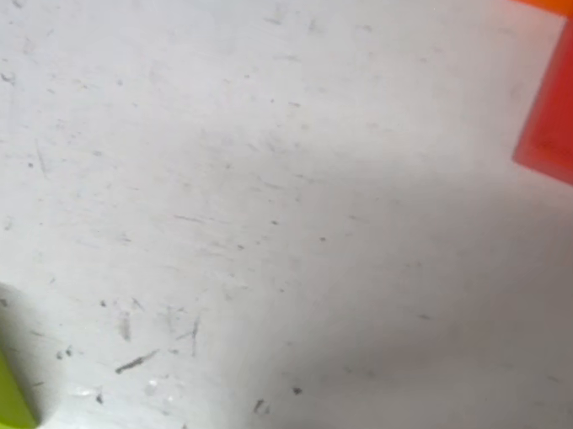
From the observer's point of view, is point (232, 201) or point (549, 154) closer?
point (549, 154)

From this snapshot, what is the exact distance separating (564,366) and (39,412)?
123 mm

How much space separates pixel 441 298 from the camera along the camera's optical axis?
12.2 centimetres

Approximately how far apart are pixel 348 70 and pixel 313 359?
2.41 inches

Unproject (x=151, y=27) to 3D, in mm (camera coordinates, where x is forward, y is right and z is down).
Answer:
(139, -31, -40)

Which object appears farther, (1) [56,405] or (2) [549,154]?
(1) [56,405]

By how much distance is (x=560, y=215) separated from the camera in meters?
0.12

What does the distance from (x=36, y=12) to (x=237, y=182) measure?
6.3 centimetres

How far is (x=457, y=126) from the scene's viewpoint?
4.85 inches

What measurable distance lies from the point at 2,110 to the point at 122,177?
0.04 m

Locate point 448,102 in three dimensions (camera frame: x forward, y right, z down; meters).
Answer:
(0.124, 0.036, -0.023)

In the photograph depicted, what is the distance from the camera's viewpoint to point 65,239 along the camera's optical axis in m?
0.14

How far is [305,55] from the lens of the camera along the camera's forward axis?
0.13 metres

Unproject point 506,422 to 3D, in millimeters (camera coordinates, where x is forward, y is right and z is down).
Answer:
(118, 48, 42)

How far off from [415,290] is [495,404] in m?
0.03

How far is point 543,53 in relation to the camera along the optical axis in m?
0.12

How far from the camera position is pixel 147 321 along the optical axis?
136 millimetres

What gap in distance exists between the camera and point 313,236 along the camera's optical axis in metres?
0.13

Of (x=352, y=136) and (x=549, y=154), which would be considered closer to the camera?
(x=549, y=154)

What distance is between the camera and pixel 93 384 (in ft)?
0.45
